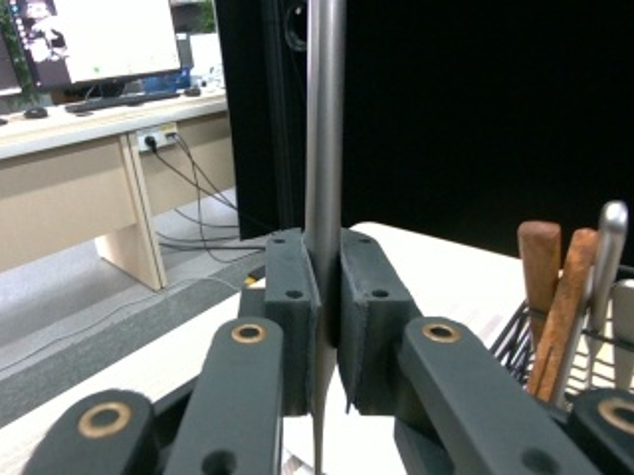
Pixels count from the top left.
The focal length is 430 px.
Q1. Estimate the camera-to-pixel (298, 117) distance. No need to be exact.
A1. About 5 feet from the camera.

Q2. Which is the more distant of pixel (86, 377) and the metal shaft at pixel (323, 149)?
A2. It would be pixel (86, 377).

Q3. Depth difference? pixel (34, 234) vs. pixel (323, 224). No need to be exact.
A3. Pixel (34, 234) is 4 feet farther back.

